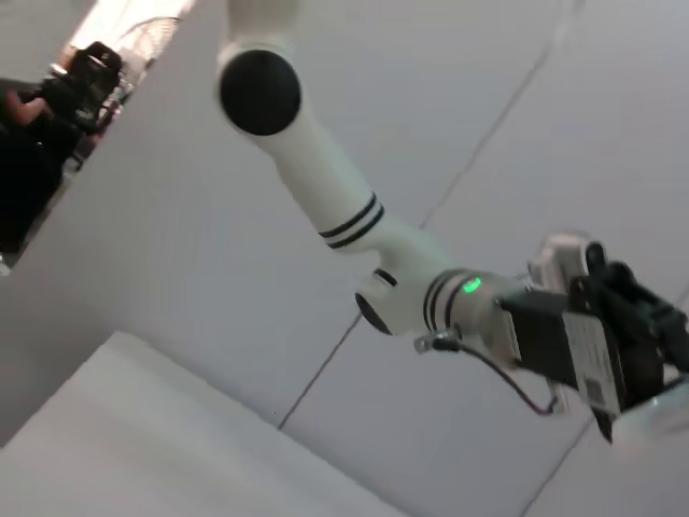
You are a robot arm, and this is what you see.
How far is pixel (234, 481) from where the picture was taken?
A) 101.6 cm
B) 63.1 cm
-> B
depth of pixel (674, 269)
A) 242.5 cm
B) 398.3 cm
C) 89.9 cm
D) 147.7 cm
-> C
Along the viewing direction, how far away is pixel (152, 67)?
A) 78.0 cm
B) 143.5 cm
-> A
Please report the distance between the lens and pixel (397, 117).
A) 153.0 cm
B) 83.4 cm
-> B
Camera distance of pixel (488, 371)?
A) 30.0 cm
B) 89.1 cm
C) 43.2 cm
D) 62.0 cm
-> B
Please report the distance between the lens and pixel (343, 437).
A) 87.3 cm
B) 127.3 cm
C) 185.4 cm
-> A
